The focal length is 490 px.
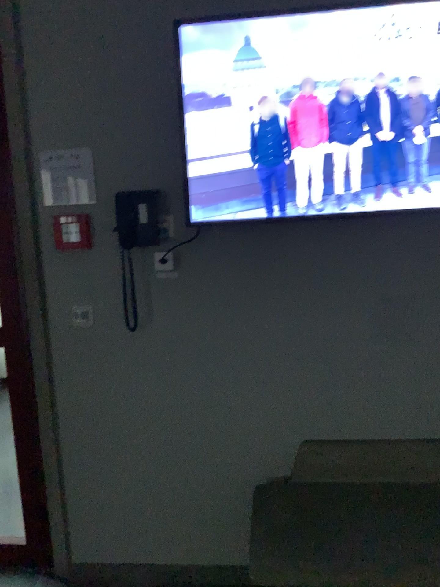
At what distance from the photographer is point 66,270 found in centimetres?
197

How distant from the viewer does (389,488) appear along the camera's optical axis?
1.80m

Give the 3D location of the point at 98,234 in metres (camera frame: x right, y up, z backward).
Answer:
(-0.48, 0.21, -1.93)

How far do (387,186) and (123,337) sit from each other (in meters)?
1.15

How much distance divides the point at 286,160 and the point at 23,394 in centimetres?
146

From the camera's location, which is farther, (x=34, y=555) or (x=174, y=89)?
(x=34, y=555)

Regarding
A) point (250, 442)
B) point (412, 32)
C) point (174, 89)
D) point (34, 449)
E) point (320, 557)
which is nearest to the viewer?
point (320, 557)

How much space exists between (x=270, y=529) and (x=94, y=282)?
3.65ft

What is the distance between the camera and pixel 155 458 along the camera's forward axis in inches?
79.9

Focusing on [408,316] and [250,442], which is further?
[250,442]

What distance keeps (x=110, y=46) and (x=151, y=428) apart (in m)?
1.50

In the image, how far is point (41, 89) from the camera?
1892 millimetres

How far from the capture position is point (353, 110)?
5.59ft

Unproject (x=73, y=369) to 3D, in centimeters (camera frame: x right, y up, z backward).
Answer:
(-60, -34, -202)

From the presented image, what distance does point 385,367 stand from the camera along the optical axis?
73.5 inches

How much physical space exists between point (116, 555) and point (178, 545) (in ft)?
0.90

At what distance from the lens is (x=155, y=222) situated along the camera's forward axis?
1.84m

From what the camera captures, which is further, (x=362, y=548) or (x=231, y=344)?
(x=231, y=344)

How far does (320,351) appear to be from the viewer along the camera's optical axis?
189 centimetres

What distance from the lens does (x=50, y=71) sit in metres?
1.88

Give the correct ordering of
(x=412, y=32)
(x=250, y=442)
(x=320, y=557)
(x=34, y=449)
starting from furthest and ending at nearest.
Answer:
(x=34, y=449) > (x=250, y=442) > (x=412, y=32) > (x=320, y=557)

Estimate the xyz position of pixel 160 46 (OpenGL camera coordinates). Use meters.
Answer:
(-0.22, 0.89, -1.81)

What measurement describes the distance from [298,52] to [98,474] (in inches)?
71.9
